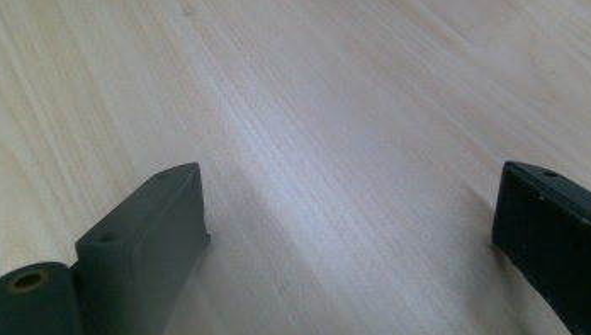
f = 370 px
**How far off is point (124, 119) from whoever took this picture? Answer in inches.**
4.9in.

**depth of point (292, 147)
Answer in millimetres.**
116mm.

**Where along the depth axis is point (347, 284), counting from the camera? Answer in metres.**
0.095m.

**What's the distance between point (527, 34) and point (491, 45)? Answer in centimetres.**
1.6cm.

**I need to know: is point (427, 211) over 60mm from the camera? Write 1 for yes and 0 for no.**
1

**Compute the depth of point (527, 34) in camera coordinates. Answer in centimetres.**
13.2cm.

